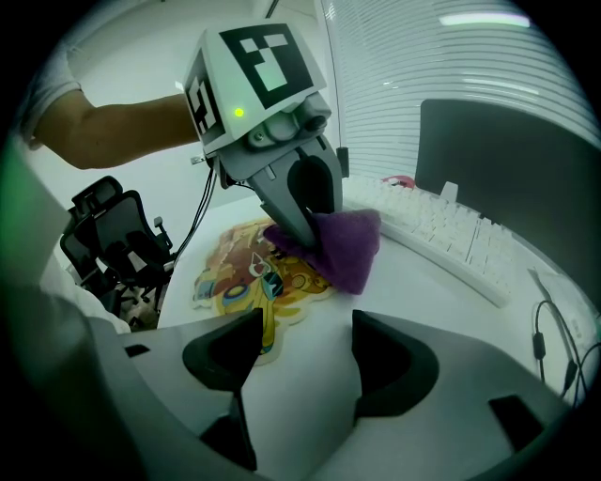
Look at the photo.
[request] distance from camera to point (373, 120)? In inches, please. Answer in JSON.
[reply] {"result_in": 15.3}
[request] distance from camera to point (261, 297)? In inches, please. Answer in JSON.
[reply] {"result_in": 5.1}
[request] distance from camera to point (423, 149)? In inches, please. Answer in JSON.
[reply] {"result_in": 10.3}
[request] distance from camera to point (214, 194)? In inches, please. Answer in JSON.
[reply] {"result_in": 52.6}
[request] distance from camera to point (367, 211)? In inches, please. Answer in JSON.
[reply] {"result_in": 5.1}
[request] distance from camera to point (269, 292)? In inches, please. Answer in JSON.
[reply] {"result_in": 5.3}
